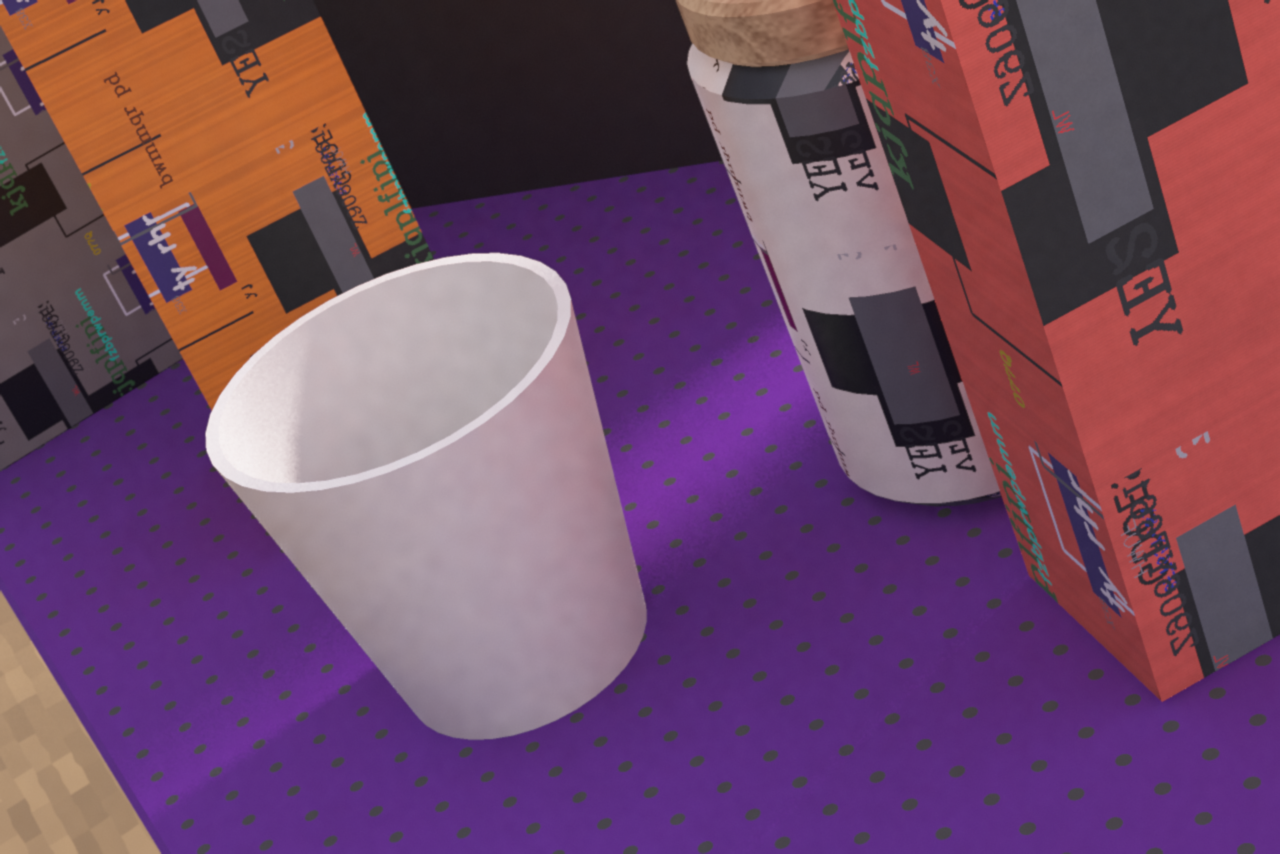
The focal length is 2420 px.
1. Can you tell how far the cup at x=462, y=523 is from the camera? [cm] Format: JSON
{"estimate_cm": 51.0}
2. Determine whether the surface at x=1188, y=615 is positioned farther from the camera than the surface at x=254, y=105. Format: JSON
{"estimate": false}
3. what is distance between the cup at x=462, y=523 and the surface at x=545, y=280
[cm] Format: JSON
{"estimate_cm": 6.3}
